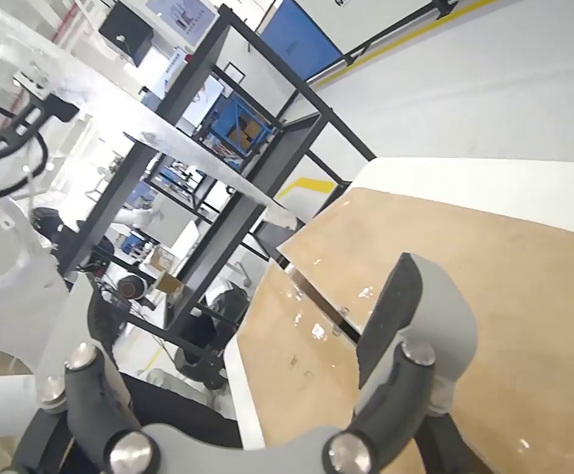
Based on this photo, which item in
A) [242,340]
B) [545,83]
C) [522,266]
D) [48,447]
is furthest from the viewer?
[545,83]

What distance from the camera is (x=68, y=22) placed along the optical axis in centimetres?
345.5

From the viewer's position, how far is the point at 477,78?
1.553 metres

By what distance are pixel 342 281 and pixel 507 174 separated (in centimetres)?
31.8

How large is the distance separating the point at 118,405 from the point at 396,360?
7.0 cm

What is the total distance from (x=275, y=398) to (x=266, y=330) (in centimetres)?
7.3

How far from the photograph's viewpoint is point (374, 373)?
0.263 ft

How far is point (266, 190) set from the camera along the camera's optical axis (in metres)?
0.809

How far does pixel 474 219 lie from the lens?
0.206 m

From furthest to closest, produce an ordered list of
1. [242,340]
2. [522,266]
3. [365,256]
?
[242,340] → [365,256] → [522,266]

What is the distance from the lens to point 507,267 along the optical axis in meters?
0.168

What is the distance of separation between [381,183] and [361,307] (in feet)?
1.530

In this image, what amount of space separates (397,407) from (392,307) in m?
0.032

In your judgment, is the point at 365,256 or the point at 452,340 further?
the point at 365,256

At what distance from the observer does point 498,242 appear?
18.3cm

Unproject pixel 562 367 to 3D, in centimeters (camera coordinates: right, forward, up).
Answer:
(11.1, 12.0, -5.3)

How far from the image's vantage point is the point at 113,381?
7.1cm

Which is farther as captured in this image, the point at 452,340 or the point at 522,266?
the point at 522,266

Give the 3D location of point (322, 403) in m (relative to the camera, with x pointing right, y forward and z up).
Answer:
(0.024, 0.208, -0.119)

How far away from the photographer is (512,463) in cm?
10.8

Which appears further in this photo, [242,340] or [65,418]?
[242,340]

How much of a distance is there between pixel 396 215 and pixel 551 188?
223mm

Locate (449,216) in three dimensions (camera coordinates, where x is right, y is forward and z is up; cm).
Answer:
(11.8, 22.3, 1.4)
